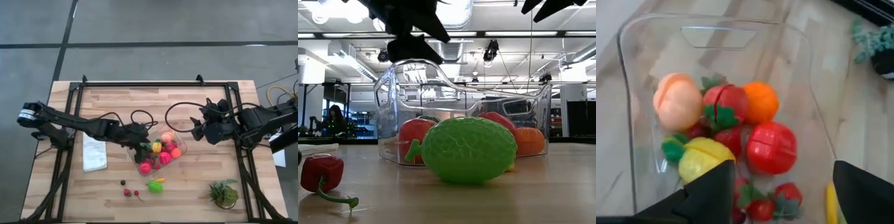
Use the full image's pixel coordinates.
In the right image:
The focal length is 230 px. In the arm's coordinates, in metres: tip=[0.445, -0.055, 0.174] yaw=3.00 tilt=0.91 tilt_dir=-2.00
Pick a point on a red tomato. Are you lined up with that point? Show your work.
Red tomato: pixel (771, 147)
Going straight down, the gripper lands at: (721, 217)
Offset right in the image ≈ 0.032 m
Offset up in the image ≈ 0.058 m
Image right, in the arm's axes = (cos(yaw), sin(yaw)) = (cos(3.00), sin(3.00)) = (-0.990, 0.141)
Image up, in the arm's axes = (-sin(yaw), cos(yaw)) = (-0.141, -0.990)
Move = offset right × image right + offset up × image up = 0.032 × (-0.990, 0.141) + 0.058 × (-0.141, -0.990) = (-0.040, -0.053) m
New position = tip + move = (0.445, -0.055) + (-0.040, -0.053) = (0.405, -0.108) m
Length of the move = √((-0.040)² + (-0.053)²) = 0.066 m
Lined up (within 0.02 m)? 0.066 ≥ 0.02, so no
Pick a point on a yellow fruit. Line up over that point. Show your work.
Yellow fruit: pixel (702, 157)
Going straight down, the gripper lands at: (721, 217)
Offset right in the image ≈ -0.031 m
Offset up in the image ≈ 0.043 m
Image right, in the arm's axes = (cos(yaw), sin(yaw)) = (cos(3.00), sin(3.00)) = (-0.990, 0.141)
Image up, in the arm's axes = (-sin(yaw), cos(yaw)) = (-0.141, -0.990)
Move = offset right × image right + offset up × image up = -0.031 × (-0.990, 0.141) + 0.043 × (-0.141, -0.990) = (0.025, -0.047) m
New position = tip + move = (0.445, -0.055) + (0.025, -0.047) = (0.470, -0.102) m
Length of the move = √(0.025² + (-0.047)²) = 0.053 m
Lined up already (within 0.02 m)? 0.053 ≥ 0.02, so no
